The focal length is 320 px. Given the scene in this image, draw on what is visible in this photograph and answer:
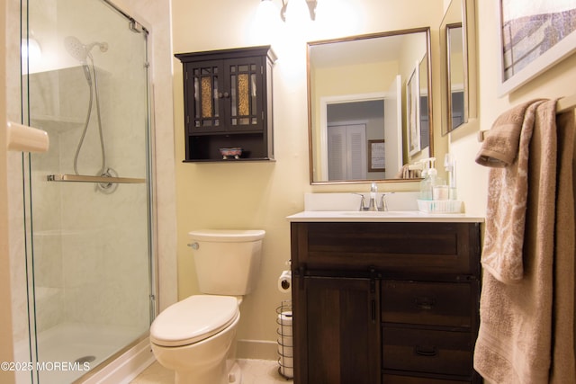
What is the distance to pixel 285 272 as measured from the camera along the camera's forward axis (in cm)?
166

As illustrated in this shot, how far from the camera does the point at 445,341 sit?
51.3 inches

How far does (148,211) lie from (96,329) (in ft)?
2.37

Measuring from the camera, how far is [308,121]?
6.29 ft

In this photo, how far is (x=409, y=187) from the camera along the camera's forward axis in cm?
181

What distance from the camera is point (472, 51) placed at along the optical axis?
132 cm

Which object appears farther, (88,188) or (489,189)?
(88,188)

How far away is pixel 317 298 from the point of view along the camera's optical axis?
142 cm

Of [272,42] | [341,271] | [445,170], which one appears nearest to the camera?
[341,271]

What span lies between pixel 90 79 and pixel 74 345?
1471 mm

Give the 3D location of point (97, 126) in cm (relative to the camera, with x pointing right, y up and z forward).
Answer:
(-109, 38, 184)

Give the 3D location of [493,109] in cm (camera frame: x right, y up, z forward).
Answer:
(74, 30, 116)

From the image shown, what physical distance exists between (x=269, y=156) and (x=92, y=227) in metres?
1.11

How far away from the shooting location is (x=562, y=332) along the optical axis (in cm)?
67

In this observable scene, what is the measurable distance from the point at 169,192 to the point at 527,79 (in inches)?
74.7

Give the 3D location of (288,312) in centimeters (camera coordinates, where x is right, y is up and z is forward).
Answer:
(0, -69, 184)

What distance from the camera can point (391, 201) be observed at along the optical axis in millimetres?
1802

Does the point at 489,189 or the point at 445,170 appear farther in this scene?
the point at 445,170

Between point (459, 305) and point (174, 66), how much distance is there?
81.1 inches

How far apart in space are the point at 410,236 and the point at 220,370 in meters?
1.09

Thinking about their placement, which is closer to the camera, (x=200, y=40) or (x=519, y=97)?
(x=519, y=97)

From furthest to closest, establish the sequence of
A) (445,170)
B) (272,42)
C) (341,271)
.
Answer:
(272,42) → (445,170) → (341,271)

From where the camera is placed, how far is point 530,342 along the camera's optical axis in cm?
72
